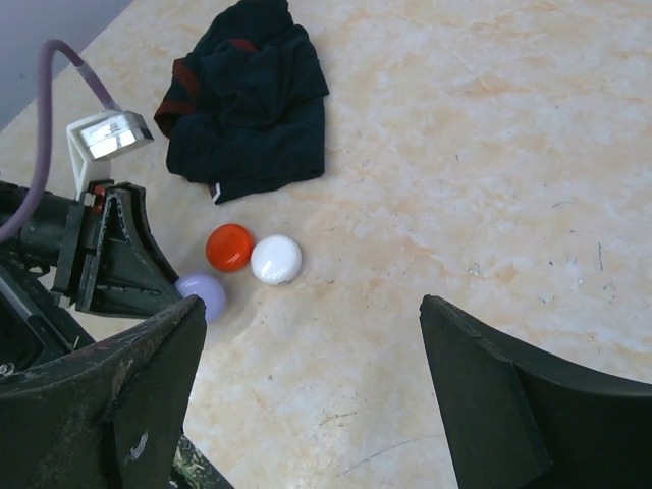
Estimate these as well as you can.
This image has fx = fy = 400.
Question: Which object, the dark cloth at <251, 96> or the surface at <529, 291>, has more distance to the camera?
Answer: It's the dark cloth at <251, 96>.

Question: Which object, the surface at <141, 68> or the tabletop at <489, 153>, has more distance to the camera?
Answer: It's the surface at <141, 68>.

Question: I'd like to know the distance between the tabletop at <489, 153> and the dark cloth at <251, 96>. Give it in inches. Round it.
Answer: ~10 inches

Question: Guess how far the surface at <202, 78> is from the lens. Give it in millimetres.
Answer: It's about 438 millimetres away.

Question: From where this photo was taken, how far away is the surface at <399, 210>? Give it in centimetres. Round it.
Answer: Roughly 39 centimetres.

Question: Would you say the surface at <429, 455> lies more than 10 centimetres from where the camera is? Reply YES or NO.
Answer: YES.

